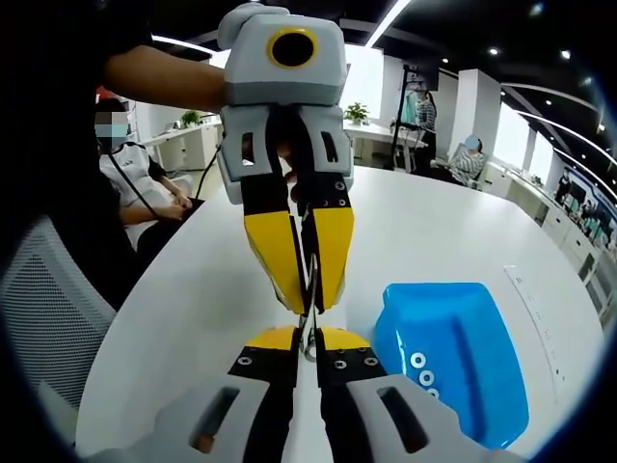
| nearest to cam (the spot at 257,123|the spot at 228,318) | the spot at 257,123 |
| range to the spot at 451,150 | 311 centimetres |
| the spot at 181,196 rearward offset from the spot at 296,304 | 66 centimetres |
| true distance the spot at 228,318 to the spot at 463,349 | 24 centimetres |
